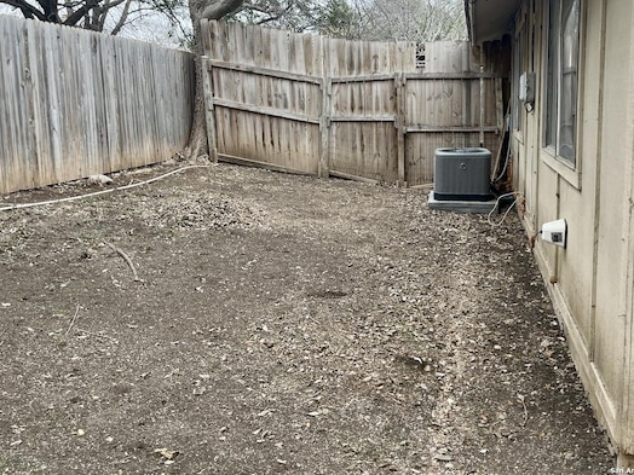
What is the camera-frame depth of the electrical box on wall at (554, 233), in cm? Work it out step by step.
Edges: (562, 218), (562, 247)
Real size parallel to the image plane ≈ 16.9 cm
Apparent size = 247 - 218 = 29 px
Focal length ≈ 580 px
Distance from the camera = focal length × real size / apparent size = 580 × 16.9 / 29 = 338.0 cm
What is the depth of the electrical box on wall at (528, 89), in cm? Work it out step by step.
Edges: (527, 71), (526, 103)
Real size parallel to the image plane ≈ 28.2 cm
Apparent size = √((527 - 526)² + (103 - 71)²) = 32 px
Distance from the camera = focal length × real size / apparent size = 580 × 28.2 / 32 = 511.1 cm
